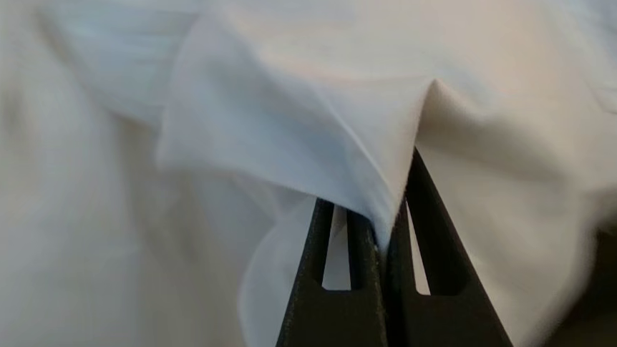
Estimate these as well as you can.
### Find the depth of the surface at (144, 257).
roughly 7.4 in

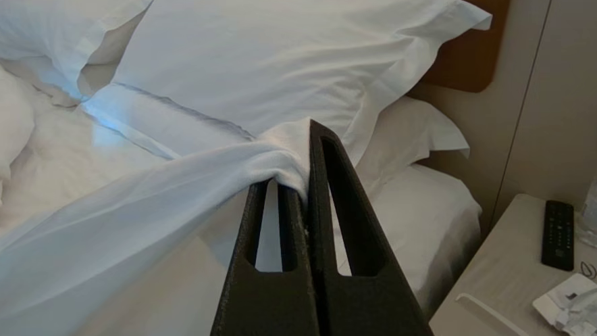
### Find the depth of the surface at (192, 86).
roughly 35.3 in

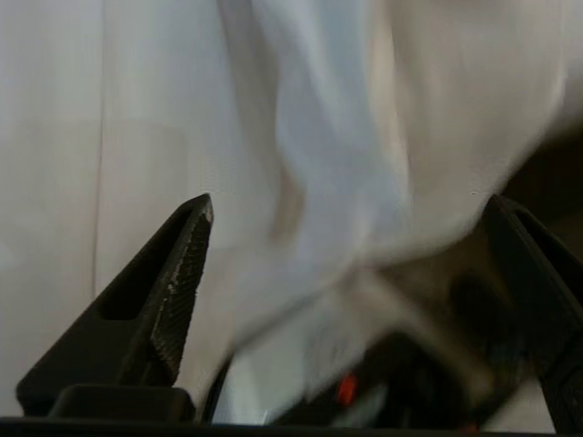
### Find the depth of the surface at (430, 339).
roughly 23.2 in

